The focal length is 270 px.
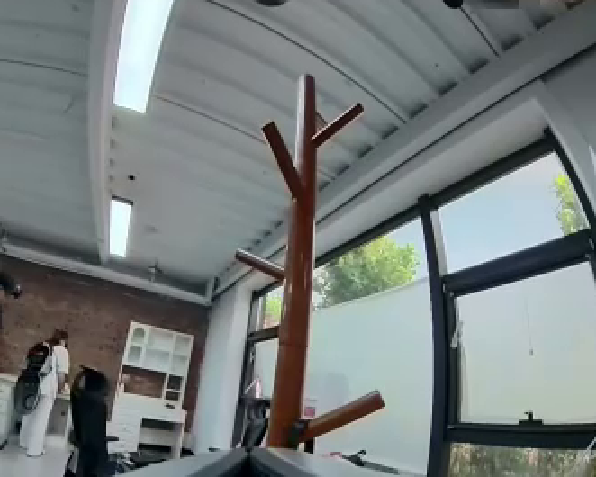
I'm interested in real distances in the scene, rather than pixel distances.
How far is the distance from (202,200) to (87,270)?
97.96 inches

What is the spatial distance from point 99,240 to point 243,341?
244.4cm

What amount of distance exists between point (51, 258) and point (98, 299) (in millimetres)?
993

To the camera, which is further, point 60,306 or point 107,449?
point 60,306

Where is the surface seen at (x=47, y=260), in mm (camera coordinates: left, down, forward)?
(3762, 79, 3164)

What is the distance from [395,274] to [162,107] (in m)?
2.159

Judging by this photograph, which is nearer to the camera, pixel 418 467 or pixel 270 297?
pixel 418 467

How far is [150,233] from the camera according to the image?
10.709 feet

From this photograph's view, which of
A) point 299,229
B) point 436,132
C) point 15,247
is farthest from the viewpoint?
point 15,247

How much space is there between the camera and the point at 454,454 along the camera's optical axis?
1.184 m

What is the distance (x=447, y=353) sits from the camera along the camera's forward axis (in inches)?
56.68

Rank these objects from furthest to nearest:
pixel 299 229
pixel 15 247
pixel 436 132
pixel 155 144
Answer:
pixel 15 247 → pixel 155 144 → pixel 436 132 → pixel 299 229

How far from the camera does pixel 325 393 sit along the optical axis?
4.346ft

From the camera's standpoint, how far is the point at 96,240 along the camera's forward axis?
3.291m

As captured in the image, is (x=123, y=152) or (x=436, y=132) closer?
(x=436, y=132)

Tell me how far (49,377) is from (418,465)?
11.952 feet

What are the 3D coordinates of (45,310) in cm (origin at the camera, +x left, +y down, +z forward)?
(382.9, 85.5, 300.7)

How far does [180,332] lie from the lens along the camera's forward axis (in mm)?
4117

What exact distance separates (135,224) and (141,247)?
627 millimetres

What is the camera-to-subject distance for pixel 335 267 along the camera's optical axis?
2.779 meters

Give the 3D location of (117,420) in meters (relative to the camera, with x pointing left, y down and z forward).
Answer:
(2.424, 2.343, 2.582)

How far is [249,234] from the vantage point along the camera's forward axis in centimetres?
334.4

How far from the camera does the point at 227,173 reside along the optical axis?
2.481 meters
